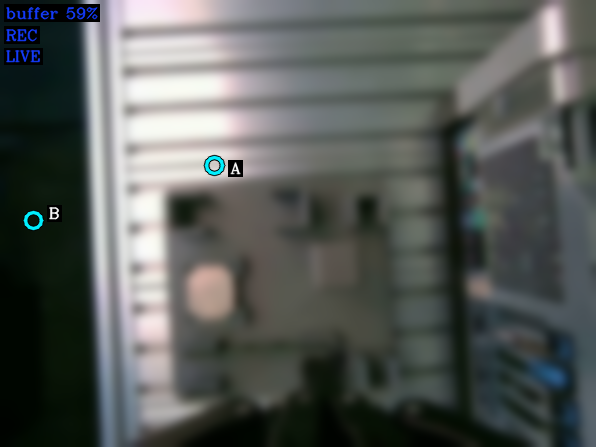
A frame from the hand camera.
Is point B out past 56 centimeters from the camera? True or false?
true
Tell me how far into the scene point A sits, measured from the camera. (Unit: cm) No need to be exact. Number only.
37
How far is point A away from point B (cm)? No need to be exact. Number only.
113
